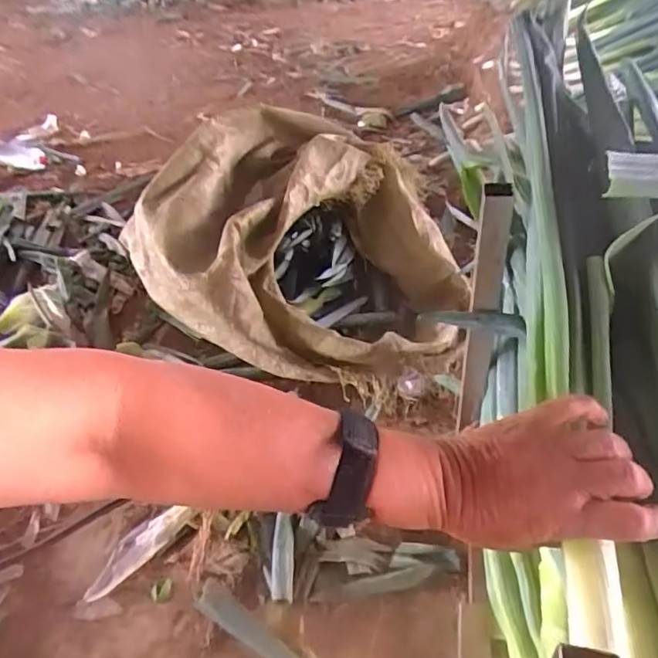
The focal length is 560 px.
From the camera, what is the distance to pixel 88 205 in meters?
1.749

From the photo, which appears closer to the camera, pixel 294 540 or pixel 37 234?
pixel 294 540

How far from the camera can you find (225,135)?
1.279 metres

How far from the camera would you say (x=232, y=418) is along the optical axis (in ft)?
0.963

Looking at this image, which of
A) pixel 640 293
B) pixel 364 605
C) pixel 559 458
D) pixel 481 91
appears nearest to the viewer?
pixel 559 458

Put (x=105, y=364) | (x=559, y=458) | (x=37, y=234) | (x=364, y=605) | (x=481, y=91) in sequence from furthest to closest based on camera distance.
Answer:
(x=481, y=91) > (x=37, y=234) > (x=364, y=605) > (x=559, y=458) > (x=105, y=364)

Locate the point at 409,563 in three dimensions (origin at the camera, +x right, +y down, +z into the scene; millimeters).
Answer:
(103, 299, 715)

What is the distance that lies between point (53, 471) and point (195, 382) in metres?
0.076

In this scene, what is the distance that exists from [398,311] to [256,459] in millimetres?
795

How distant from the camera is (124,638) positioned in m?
0.691

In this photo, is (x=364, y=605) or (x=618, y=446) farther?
(x=364, y=605)

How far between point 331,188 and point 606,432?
36.18 inches

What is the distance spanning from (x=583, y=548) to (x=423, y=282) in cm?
81.2

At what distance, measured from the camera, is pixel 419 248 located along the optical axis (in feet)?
3.595

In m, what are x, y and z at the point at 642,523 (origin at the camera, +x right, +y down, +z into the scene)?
(0.170, 0.105, 0.304)

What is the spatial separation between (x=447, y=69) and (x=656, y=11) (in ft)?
3.352

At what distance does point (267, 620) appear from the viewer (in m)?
0.687

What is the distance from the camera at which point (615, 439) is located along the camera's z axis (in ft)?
1.088

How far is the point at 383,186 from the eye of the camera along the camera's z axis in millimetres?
1178

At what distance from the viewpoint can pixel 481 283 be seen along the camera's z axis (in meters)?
0.523

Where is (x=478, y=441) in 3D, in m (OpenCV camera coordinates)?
(0.093, 0.070, 0.350)

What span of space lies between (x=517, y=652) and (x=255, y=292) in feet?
2.324

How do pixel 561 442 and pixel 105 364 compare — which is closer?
pixel 105 364
